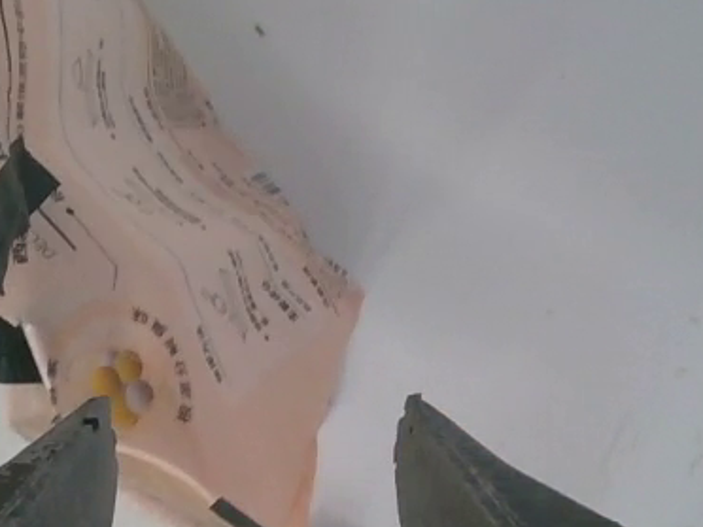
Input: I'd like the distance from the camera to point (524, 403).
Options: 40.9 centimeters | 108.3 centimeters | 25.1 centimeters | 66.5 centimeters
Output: 40.9 centimeters
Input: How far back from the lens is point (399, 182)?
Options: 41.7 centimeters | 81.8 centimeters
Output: 41.7 centimeters
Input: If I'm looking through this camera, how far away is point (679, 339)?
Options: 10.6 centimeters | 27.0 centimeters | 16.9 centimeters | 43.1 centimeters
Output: 43.1 centimeters
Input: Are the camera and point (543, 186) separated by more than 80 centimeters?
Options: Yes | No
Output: No
